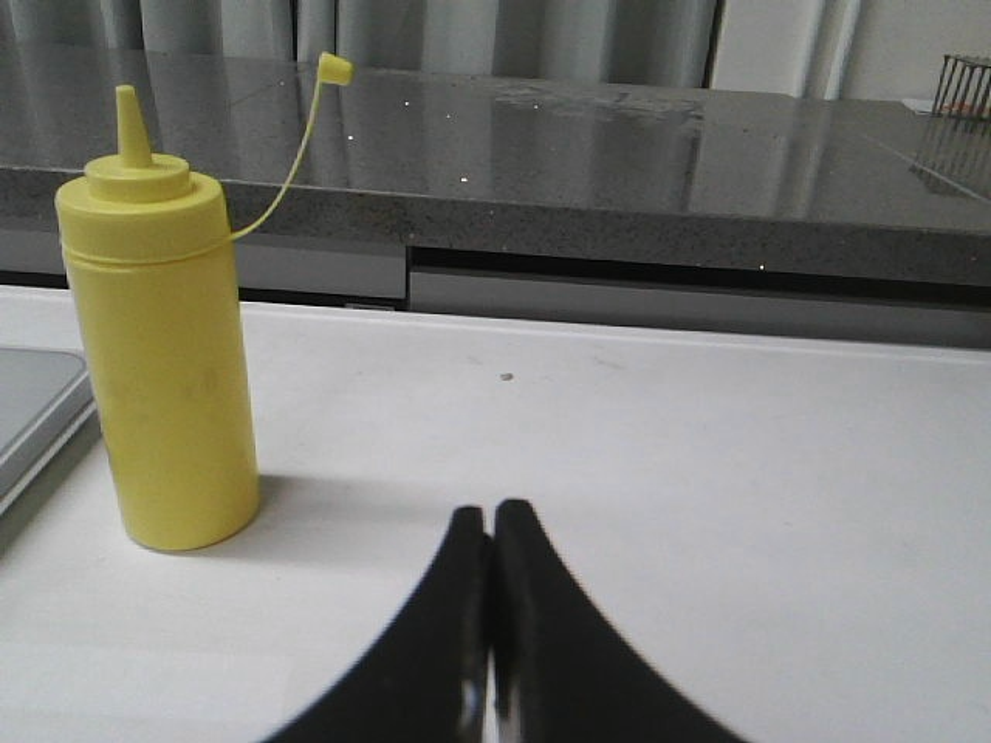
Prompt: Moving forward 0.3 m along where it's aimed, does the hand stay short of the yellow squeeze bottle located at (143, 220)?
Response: no

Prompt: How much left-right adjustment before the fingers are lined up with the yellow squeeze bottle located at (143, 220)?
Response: 132 mm to the left

